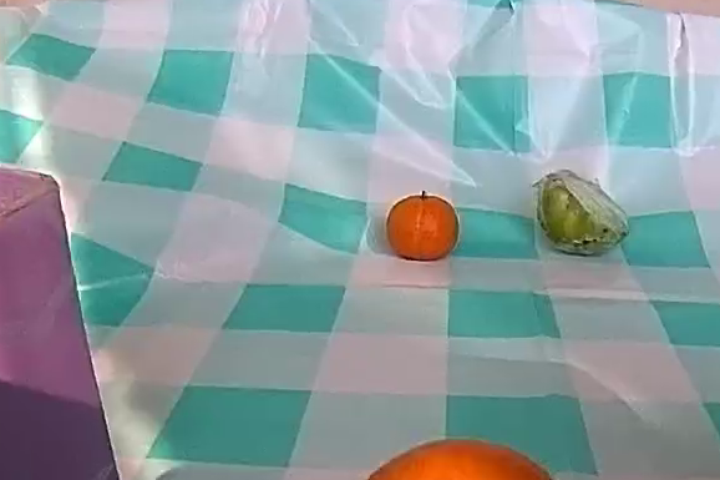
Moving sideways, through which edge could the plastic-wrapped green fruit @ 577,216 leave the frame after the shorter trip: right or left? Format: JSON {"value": "right"}
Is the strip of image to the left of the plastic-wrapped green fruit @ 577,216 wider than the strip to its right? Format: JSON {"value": "yes"}
